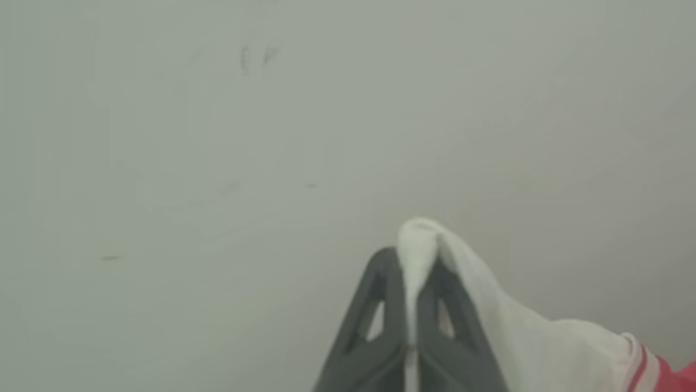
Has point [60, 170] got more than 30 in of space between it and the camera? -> no
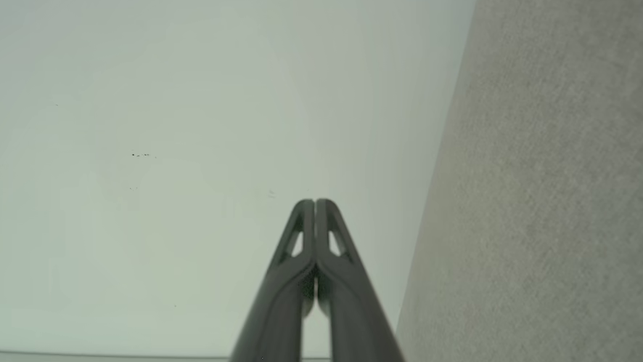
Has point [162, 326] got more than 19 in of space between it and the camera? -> yes
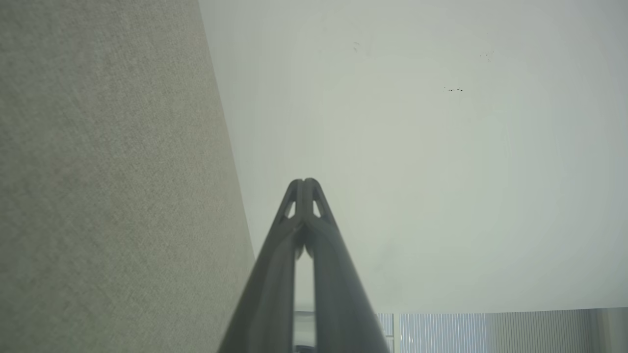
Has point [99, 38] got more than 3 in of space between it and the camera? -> yes
